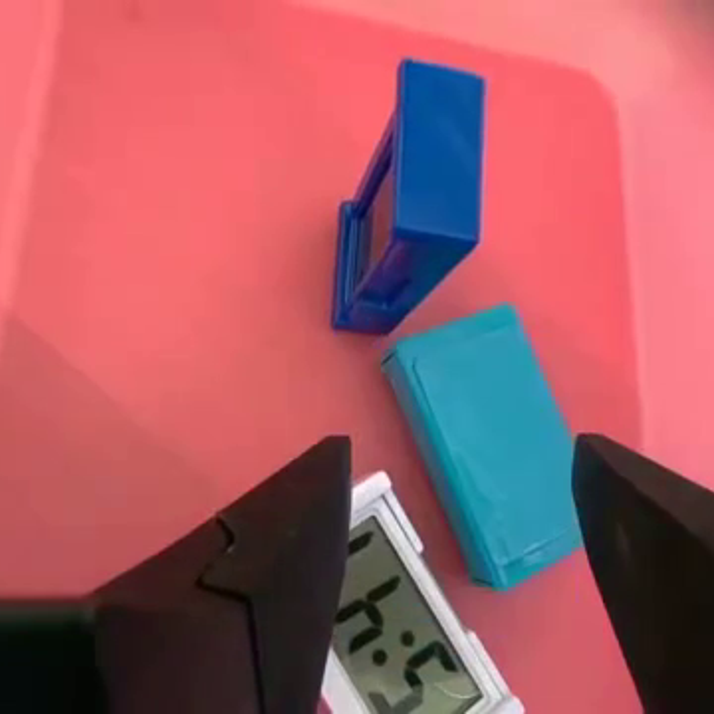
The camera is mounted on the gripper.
(1) To slide the teal block at (490, 441) away from the centre of the photo, which side of it should I push, left or right?
Solution: left
(2) If I poke the teal block at (490, 441) on its left side, will it slide toward the centre of the photo?
Solution: no
